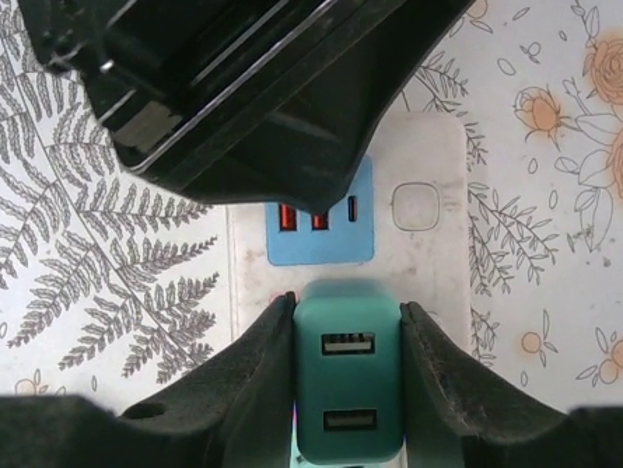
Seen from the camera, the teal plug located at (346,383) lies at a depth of 12.7 centimeters.
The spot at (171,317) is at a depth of 20.0 centimeters.
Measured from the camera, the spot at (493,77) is 20.8 centimeters away.
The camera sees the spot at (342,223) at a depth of 17.4 centimeters.
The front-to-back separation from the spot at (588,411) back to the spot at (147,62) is 5.1 centimeters.
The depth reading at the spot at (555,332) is 21.2 centimeters.
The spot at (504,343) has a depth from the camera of 21.0 centimeters.
